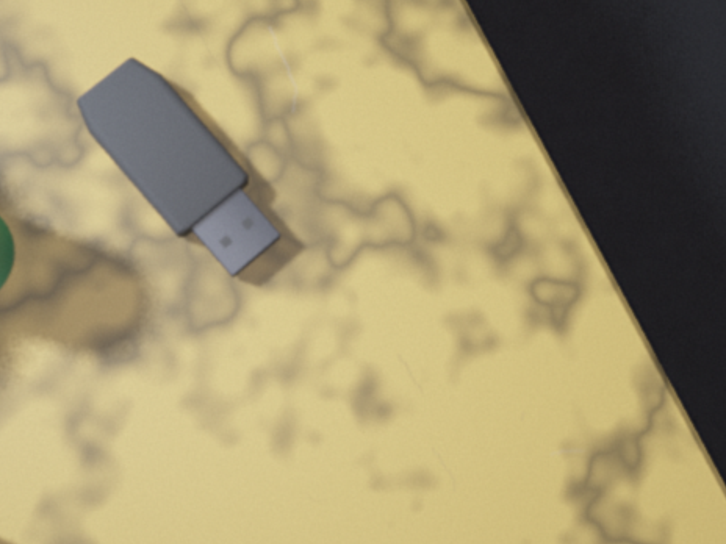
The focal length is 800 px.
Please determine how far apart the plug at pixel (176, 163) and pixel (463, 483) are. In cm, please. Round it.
8 cm
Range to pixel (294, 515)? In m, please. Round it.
The camera is 0.15 m from pixel (294, 515).
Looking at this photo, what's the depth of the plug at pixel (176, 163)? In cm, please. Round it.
The camera is 15 cm from the plug at pixel (176, 163).
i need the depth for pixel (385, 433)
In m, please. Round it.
Looks like 0.15 m.
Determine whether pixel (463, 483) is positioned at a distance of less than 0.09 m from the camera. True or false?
false
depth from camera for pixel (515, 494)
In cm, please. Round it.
Around 16 cm.
